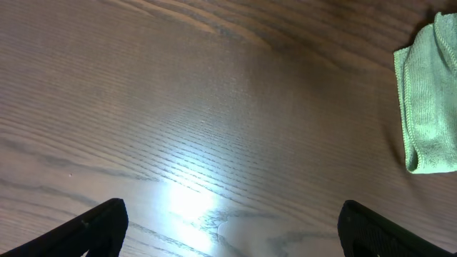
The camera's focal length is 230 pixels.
Input: which direction should the robot hand go, and how much, to face the lime-green cloth seen at (x=425, y=63) straight on
In inches, please. Use signs: + is right and down.
Output: [7.9, -1.2]
Input: After a 4.1 inches push forward along its pointing axis, is the end effector still shy of the lime-green cloth seen at (x=425, y=63)? Answer yes or no.
Output: Yes
